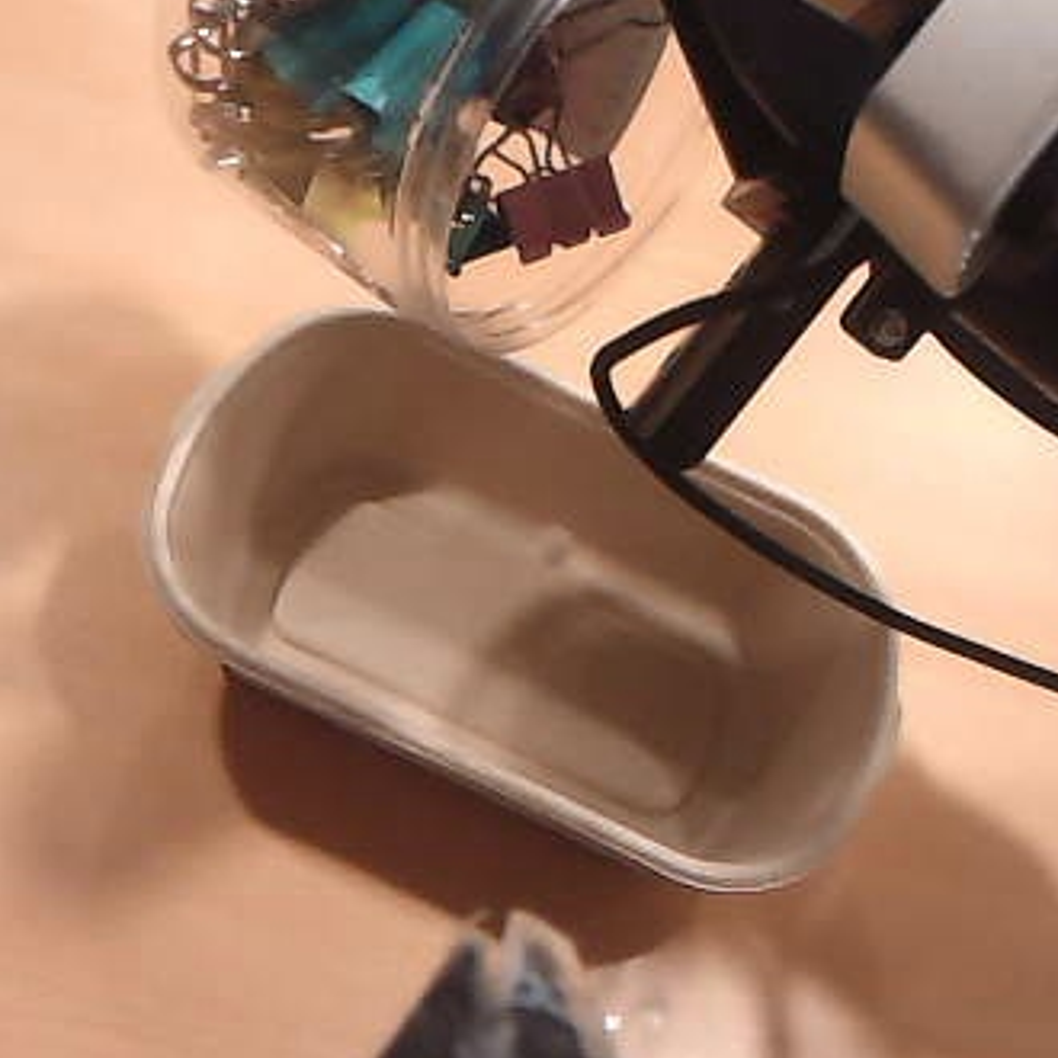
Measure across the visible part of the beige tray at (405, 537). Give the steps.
Real size ≈ 18.8 cm
Edges: (179, 424), (884, 763)
Apparent size = √((884 - 179)² + (763 - 424)²) = 782 px
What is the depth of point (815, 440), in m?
0.475
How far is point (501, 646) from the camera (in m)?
0.396
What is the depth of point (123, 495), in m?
0.395
